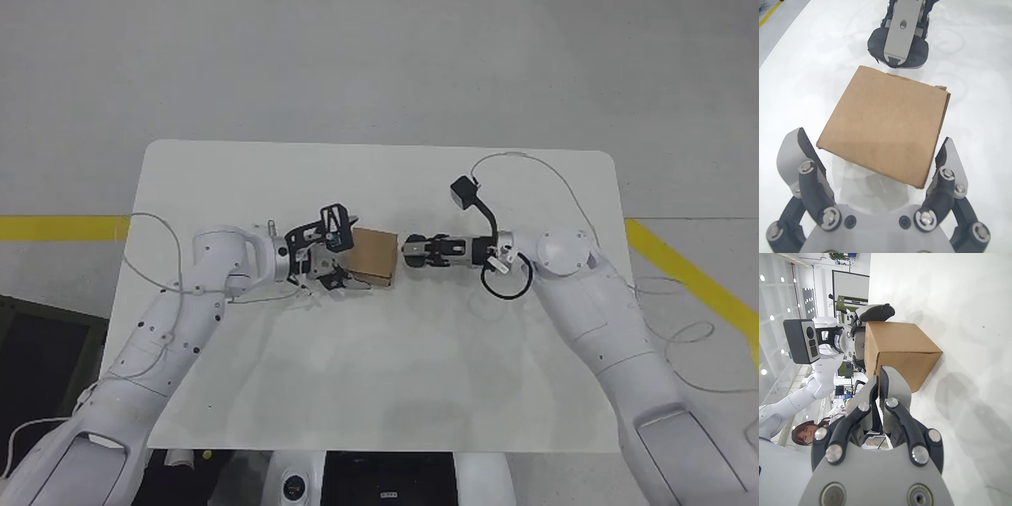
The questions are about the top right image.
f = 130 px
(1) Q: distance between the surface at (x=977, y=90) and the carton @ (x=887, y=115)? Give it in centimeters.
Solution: Approx. 18 cm.
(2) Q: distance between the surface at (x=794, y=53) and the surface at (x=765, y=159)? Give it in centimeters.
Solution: Approx. 20 cm.
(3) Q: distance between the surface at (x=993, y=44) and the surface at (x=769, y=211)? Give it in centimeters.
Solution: Approx. 45 cm.
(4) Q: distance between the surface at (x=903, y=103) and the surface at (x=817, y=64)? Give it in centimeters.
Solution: Approx. 20 cm.
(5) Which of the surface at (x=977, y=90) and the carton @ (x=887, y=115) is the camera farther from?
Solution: The surface at (x=977, y=90).
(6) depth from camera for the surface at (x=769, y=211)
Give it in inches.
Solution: Approx. 5 in.
